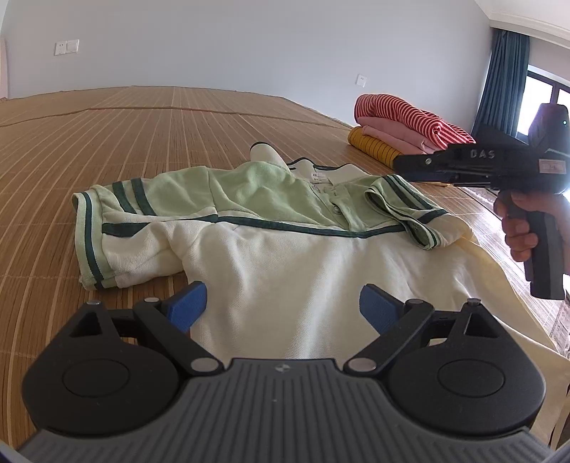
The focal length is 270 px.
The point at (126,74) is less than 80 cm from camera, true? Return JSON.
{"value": false}

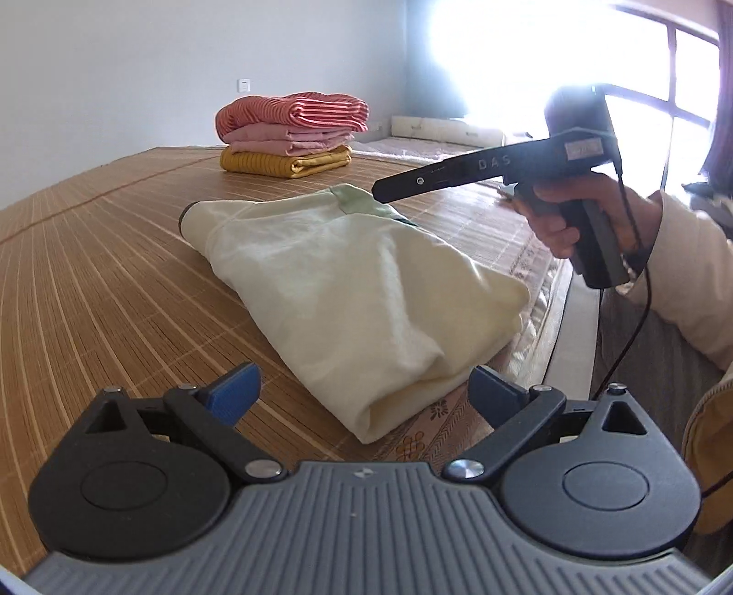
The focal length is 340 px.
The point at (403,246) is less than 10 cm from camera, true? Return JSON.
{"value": false}

